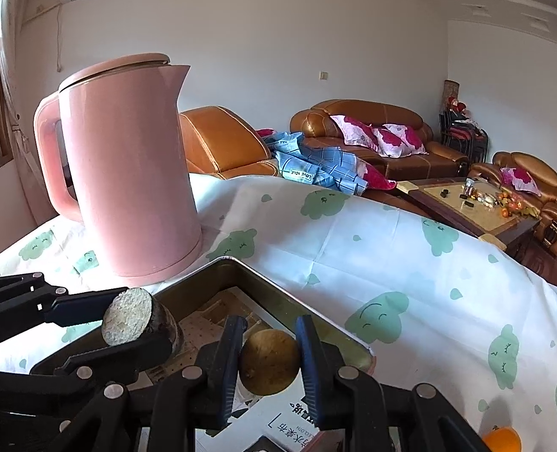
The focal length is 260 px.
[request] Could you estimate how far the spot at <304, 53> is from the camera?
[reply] That's 88.0 inches.
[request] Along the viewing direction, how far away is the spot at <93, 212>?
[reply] About 8.5 inches.
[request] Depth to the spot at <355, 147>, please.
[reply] The spot at <355, 147> sits about 79.2 inches away.
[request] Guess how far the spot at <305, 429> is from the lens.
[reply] It's roughly 5.1 inches from the lens.
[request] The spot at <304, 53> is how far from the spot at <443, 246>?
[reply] Best guess: 106.0 inches.
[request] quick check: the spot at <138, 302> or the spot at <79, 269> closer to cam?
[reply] The closer one is the spot at <138, 302>.
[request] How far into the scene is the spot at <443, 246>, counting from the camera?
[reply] It's about 8.9 inches away.
